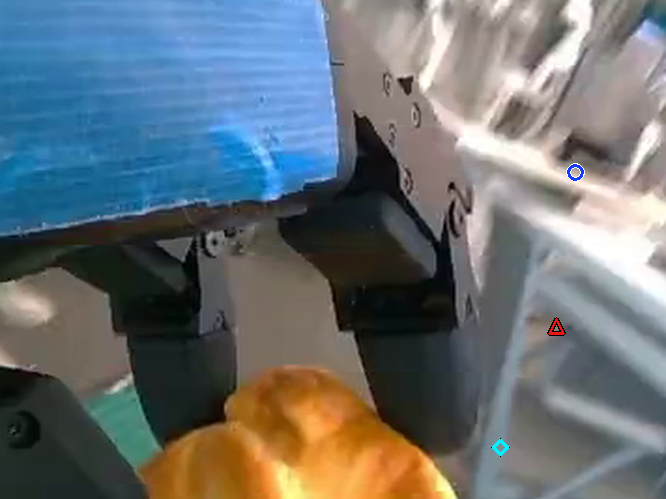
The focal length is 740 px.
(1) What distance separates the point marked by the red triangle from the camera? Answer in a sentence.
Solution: From where the picture was taken, the point marked by the red triangle is about 1.53m away.
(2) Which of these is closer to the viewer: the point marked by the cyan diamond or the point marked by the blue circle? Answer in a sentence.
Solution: From the camera's viewpoint, the closer of the point marked by the cyan diamond and the point marked by the blue circle is the point marked by the cyan diamond.
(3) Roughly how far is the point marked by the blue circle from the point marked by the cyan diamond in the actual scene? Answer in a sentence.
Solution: Between the point marked by the blue circle and the point marked by the cyan diamond, the distance is 2.63m.
